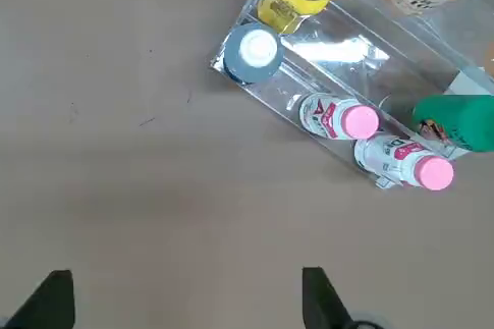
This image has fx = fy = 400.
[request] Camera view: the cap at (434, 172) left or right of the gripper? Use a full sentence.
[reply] From the hand's current position, the cap at (434, 172) is to the right.
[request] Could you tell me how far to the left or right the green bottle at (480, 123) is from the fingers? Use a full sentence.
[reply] The side offset from the fingertips to the green bottle at (480, 123) works out to 29.5 centimeters to the right.
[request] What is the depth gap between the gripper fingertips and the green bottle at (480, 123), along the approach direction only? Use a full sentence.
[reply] Ignoring sideways offset, the green bottle at (480, 123) is ahead of the fingertips along the gripper's axis by 27.2 centimeters.
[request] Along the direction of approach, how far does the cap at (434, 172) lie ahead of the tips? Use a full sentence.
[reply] The approach depth from the fingertips to the cap at (434, 172) is about 30.0 centimeters.
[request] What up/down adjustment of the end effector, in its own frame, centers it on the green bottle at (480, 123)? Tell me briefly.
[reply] Go 3.4 centimeters up.
